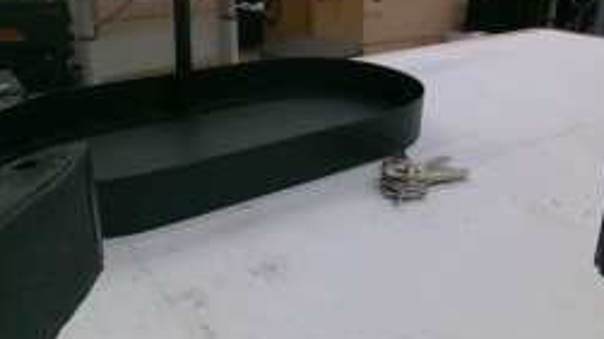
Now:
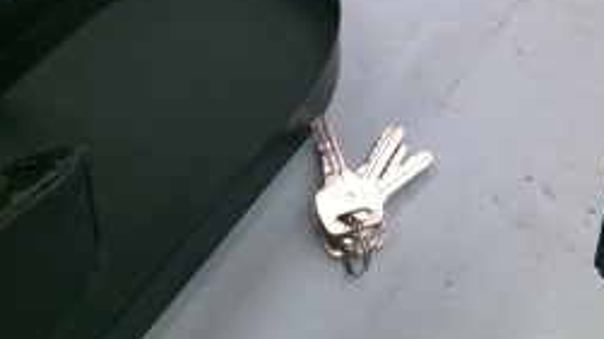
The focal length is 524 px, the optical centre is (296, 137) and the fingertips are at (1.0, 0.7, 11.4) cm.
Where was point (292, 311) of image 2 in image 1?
[350, 210]
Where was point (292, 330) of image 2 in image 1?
[347, 216]
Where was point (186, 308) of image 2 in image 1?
[278, 197]
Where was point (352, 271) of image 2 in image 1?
[397, 203]
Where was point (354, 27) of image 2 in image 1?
[432, 127]
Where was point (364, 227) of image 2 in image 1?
[411, 178]
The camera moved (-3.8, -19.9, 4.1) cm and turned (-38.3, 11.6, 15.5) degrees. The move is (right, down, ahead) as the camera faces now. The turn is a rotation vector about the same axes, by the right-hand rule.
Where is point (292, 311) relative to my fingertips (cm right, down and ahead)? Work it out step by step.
In image 1: (350, 210)
Lens distortion: small
Without the rotation = (350, 210) rotated by (38.3, -11.6, -15.5) degrees = (207, -171)
Shift in y = -171 − 311 = -482 px
Pixels from centre = -171 − 137 = -308 px
Depth = (focal length × move down − pixels from centre × move ahead) ÷ shift = (524 × (-19.9) − (-308) × 4.1) ÷ (-482) = (-10427.6 − (-1262.8)) ÷ (-482) = -9164.8 ÷ (-482) = 19.0 cm
Right of the camera = (x − centre x) × depth ÷ focal length = (292 − 296) × 19.0 ÷ 524 = -0.1 cm
Down from the camera = (y − centre y) × depth ÷ focal length = (311 − 137) × 19.0 ÷ 524 = 6.3 cm
Offset = (right, down, depth) − fingertips = (-0.1, 6.3, 19.0) − (1.0, 0.7, 11.4) = (-1.1, 5.6, 7.6) cm
Would closing now pinch that exact spot? no
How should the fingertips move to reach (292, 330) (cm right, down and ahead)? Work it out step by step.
In image 1: (347, 216)
Lens distortion: small
Without the rotation = (347, 216) rotated by (38.3, -11.6, -15.5) degrees = (205, -162)
Shift in y = -162 − 330 = -492 px
Pixels from centre = -162 − 137 = -299 px
Depth = (focal length × move down − pixels from centre × move ahead) ÷ shift = (524 × (-19.9) − (-299) × 4.1) ÷ (-492) = (-10427.6 − (-1225.9)) ÷ (-492) = -9201.7 ÷ (-492) = 18.7 cm
Right of the camera = (x − centre x) × depth ÷ focal length = (292 − 296) × 18.7 ÷ 524 = -0.1 cm
Down from the camera = (y − centre y) × depth ÷ focal length = (330 − 137) × 18.7 ÷ 524 = 6.9 cm
Offset = (right, down, depth) − fingertips = (-0.1, 6.9, 18.7) − (1.0, 0.7, 11.4) = (-1.1, 6.2, 7.3) cm
Would closing now pinch that exact spot? no
